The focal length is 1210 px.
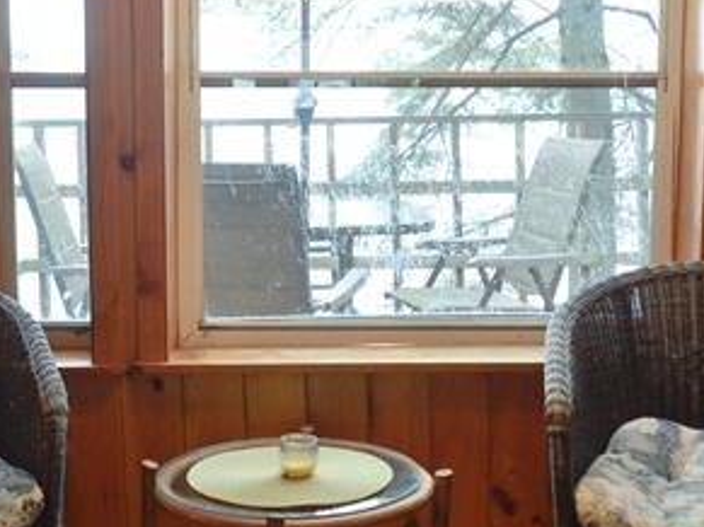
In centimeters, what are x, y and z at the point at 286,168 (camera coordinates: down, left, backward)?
(-22, 15, -278)

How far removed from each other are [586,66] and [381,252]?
0.63m

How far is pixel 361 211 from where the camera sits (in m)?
2.80

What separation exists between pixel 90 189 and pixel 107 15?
0.36 metres

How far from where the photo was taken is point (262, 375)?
2.60 metres

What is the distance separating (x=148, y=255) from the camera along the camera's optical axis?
8.41ft

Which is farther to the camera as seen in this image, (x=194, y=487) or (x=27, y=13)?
(x=27, y=13)

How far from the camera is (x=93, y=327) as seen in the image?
2.59 metres

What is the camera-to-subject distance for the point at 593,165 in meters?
2.78

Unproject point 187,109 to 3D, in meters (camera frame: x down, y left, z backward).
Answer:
(-0.35, 0.37, -2.73)

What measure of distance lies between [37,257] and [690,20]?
156cm

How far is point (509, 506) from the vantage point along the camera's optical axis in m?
2.65

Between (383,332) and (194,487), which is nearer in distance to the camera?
(194,487)

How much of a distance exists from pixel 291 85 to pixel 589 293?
33.1 inches

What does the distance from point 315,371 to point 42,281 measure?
0.70m

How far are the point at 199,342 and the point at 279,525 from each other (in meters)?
0.88

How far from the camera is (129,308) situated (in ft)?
8.44

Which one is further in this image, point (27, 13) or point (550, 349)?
point (27, 13)

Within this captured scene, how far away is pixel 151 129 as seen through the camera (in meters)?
2.53

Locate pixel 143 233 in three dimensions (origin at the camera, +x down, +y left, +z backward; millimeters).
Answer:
(-64, 442, -2558)

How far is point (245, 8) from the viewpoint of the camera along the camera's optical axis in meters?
2.73
